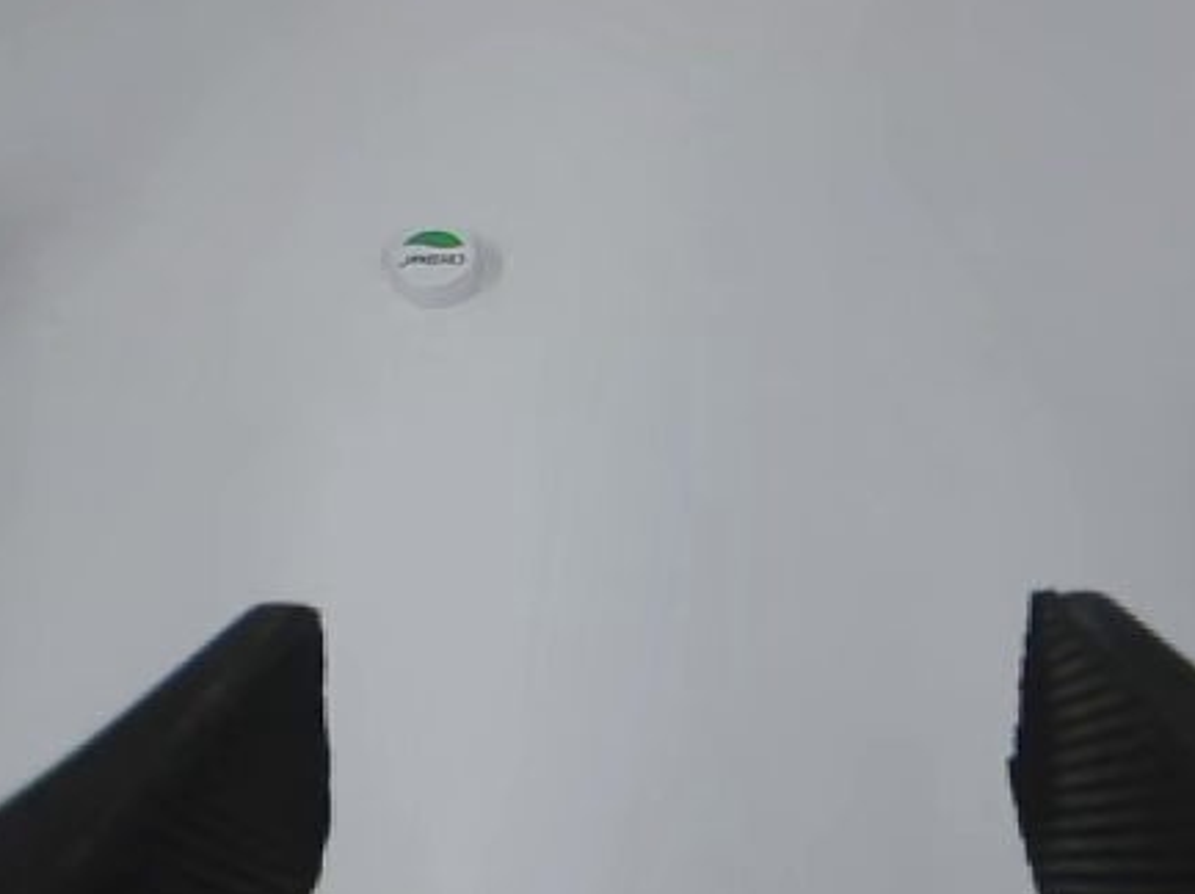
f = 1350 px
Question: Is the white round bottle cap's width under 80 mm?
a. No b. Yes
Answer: b

